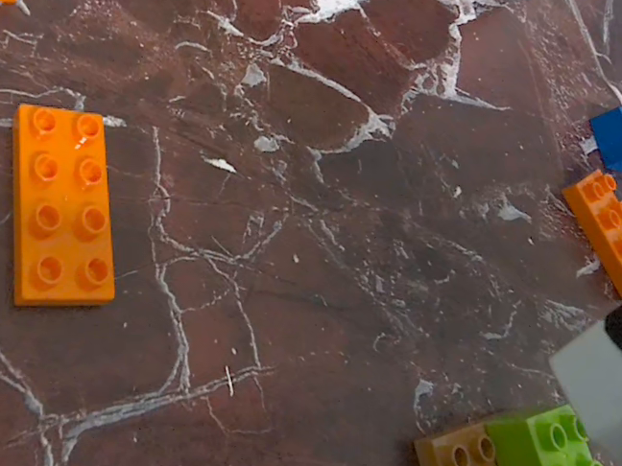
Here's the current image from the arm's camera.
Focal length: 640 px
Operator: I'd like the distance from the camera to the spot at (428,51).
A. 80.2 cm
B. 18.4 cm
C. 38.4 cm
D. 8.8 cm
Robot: C.
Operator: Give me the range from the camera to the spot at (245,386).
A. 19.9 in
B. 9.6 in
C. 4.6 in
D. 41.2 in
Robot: B.
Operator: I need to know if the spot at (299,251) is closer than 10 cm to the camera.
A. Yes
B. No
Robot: B.
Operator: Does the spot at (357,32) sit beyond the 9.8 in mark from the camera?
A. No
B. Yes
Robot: B.
